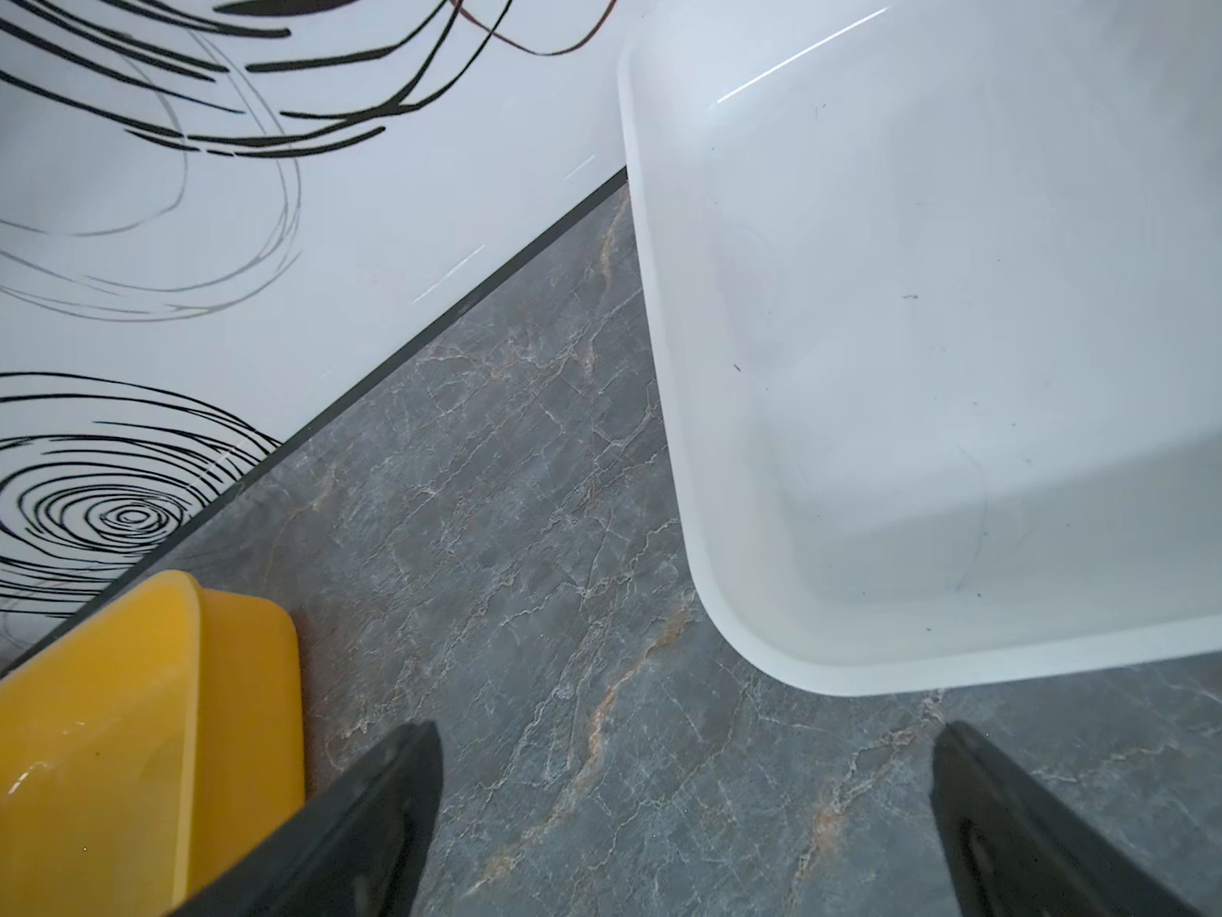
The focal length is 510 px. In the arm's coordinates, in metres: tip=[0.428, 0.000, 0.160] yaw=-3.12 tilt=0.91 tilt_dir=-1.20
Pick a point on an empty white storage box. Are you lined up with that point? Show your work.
Empty white storage box: pixel (998, 319)
Going straight down, the gripper lands at: (820, 707)
Gap right in the picture: about 0.096 m
Gap up in the picture: about 0.157 m
Picture right, in the arm's axes = (cos(yaw), sin(yaw)) = (cos(-3.12), sin(-3.12)) = (-1.000, -0.022)
Picture up, in the arm's axes = (-sin(yaw), cos(yaw)) = (0.022, -1.000)
Move = gap right * picture right + gap up * picture up = 0.096 * (-1.000, -0.022) + 0.157 * (0.022, -1.000) = (-0.093, -0.159) m
Goal = tip + move = (0.428, 0.000) + (-0.093, -0.159) = (0.335, -0.159) m
Length of the move = sqrt((-0.093)^2 + (-0.159)^2) = 0.184 m
Lined up (within 0.02 m)? 0.184 >= 0.02, so no
